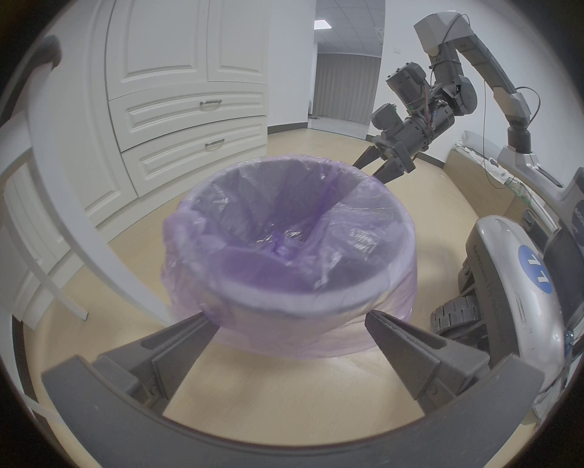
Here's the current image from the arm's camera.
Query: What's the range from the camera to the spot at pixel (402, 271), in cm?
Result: 8.8 centimetres.
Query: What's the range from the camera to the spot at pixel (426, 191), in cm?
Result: 79.9 centimetres.
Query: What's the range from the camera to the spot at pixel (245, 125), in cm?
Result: 72.7 centimetres.
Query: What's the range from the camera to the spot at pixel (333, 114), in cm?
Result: 484.6 centimetres.
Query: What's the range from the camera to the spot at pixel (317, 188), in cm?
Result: 22.9 centimetres.
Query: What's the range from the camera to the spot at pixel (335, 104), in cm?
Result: 461.8 centimetres.
